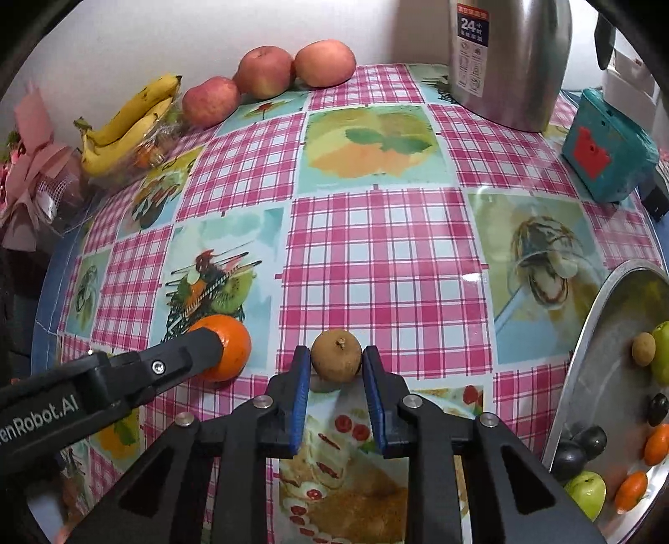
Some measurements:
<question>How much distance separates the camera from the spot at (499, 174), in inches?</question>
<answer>~6.0 in</answer>
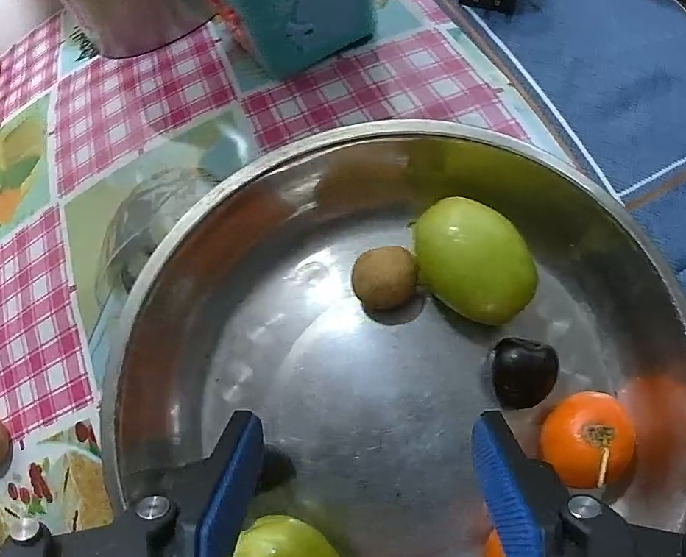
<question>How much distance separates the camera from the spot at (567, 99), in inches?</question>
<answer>~8.1 in</answer>
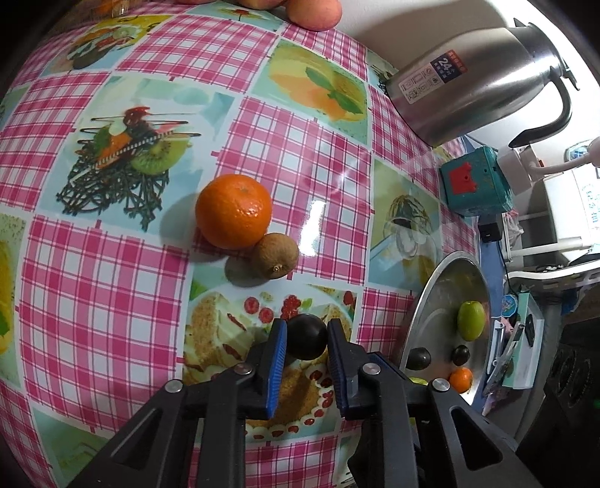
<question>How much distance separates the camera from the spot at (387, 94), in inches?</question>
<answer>~9.1 in</answer>
